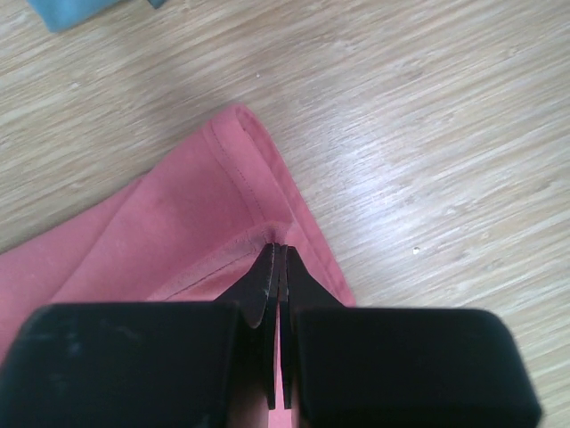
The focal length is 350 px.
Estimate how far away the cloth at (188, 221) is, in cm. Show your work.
Actual span ≈ 18.2 cm
Opposite edges: (13, 249), (304, 203)
Span in the image = √((304 - 13)² + (249 - 203)²) = 295 px
Distance = focal length · actual span / span in the image = 350 · 18.2 / 295 = 21.6 cm
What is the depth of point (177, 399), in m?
0.030
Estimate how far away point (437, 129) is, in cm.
21.8
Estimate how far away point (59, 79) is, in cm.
19.7
